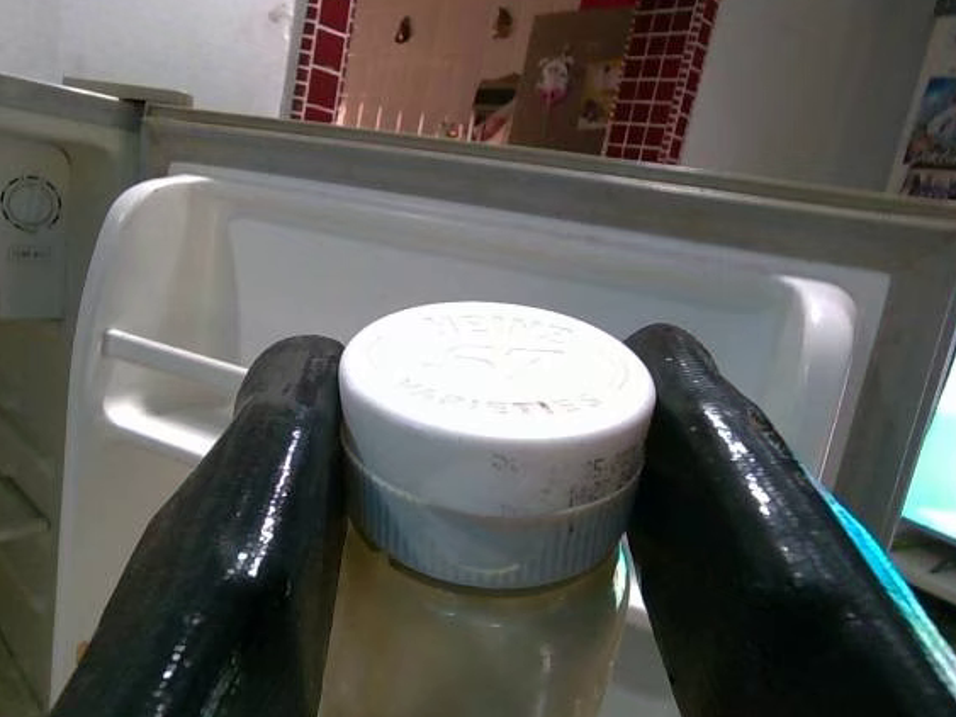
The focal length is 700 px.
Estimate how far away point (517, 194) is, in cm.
31.3
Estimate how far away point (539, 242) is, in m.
0.30
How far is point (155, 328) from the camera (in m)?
0.36
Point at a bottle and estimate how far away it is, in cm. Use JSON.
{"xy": [496, 418], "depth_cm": 7.0}
